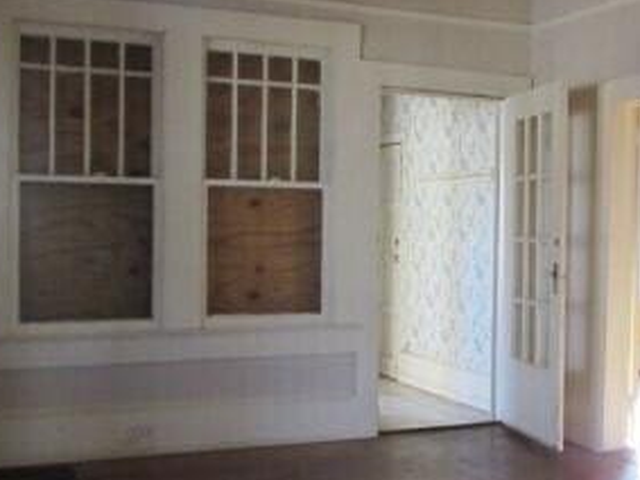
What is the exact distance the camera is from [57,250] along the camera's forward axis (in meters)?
5.59

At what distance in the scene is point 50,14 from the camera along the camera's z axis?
5.41 metres

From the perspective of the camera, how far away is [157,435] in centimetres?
567

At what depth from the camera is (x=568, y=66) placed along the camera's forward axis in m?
6.01

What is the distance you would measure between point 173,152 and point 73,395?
4.58ft

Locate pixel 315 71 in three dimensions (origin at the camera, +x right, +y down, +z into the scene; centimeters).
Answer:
(-2, -100, 601)

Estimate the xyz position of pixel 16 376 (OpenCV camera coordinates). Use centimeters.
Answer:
(-155, 71, 542)

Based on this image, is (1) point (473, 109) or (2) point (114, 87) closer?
(2) point (114, 87)

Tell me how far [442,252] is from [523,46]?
1.73 m

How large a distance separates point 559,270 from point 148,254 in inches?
90.7

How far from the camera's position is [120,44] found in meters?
5.63

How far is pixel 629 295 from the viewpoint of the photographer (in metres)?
5.63

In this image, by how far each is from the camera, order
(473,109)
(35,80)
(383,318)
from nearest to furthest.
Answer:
(35,80) < (473,109) < (383,318)

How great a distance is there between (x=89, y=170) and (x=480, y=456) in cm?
264

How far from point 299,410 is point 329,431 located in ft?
0.73

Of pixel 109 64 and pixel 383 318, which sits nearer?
pixel 109 64

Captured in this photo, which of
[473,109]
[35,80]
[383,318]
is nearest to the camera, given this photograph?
[35,80]

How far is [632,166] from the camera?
558 centimetres

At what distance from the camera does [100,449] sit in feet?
18.2

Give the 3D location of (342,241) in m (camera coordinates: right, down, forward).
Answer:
(0.14, 0.01, 6.01)

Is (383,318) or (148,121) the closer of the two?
(148,121)

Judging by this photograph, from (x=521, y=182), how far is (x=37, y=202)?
2.77m

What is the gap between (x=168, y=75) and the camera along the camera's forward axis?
5623 mm
